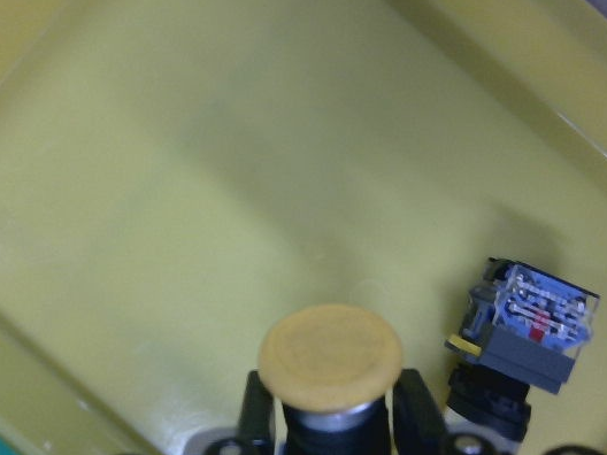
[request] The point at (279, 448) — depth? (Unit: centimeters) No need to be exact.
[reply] 16 centimeters
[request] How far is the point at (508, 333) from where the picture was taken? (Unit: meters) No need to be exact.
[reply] 0.19 meters
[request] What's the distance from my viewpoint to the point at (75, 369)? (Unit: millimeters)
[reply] 219 millimeters
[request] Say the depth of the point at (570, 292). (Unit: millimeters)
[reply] 195 millimeters
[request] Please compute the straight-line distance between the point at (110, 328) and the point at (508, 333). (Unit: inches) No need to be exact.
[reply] 6 inches
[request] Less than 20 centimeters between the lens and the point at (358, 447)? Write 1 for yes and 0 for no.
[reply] 1
